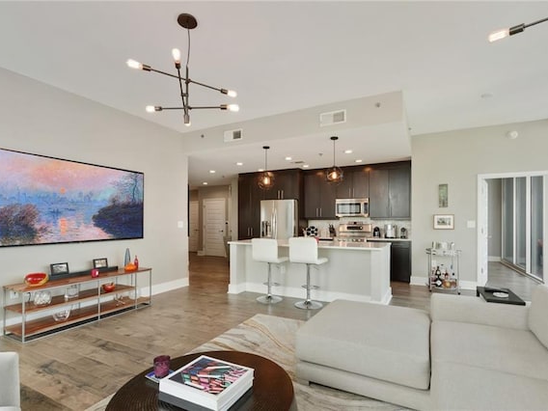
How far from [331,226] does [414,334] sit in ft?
18.3

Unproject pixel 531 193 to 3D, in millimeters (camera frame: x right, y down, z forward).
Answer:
(5957, -279, 6716)

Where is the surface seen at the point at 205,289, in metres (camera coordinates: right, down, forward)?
(-1.24, 1.55, 5.54)

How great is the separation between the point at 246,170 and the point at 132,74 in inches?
169

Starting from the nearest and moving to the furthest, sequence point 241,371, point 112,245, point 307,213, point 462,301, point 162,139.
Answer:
point 241,371 → point 462,301 → point 112,245 → point 162,139 → point 307,213

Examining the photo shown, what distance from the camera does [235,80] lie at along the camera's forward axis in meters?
3.70

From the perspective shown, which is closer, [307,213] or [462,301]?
[462,301]

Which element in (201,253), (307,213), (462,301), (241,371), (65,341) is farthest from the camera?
(201,253)

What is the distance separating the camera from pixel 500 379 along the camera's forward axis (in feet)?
4.96

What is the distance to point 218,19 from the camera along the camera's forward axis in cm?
262

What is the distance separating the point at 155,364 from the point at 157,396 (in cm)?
18

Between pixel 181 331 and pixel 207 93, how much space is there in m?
3.06

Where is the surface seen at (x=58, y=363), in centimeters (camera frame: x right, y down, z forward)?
(-193, 142, 276)

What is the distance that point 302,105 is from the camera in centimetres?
444

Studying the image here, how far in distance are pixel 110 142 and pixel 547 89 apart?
20.4ft

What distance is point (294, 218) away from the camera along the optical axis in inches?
293

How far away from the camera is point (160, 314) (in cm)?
415

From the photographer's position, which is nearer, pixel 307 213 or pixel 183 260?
pixel 183 260

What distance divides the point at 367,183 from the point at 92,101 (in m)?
5.55

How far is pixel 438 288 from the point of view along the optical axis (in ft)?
17.6

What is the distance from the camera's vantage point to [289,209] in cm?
746

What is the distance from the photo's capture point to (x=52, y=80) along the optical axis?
151 inches
